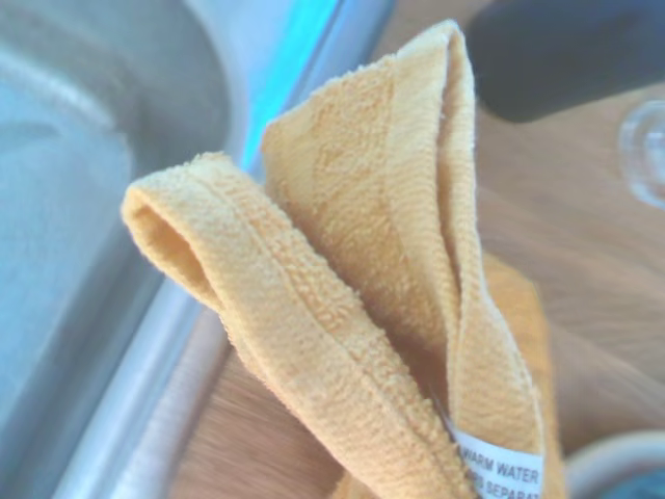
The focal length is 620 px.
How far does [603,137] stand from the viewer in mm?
389

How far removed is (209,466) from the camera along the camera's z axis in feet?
0.989

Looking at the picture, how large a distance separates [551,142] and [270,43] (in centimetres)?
17.7

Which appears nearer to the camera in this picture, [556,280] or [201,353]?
[201,353]

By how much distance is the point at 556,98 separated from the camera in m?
0.332

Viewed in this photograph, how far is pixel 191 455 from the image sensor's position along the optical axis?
29.9cm

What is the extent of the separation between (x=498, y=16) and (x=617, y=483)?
0.884 feet

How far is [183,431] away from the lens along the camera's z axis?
29.8cm

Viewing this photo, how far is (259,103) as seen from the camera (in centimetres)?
31.2

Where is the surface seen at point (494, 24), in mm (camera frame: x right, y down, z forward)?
(82, -123, 339)

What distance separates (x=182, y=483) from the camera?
0.297 meters

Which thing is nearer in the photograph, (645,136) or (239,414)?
(239,414)

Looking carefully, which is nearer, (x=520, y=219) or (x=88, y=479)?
(x=88, y=479)

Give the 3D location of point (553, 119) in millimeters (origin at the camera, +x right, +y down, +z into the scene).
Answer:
(127, -81, 377)

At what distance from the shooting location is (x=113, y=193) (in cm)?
39.5

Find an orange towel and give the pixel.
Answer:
(384, 270)

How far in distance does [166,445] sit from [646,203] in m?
0.319
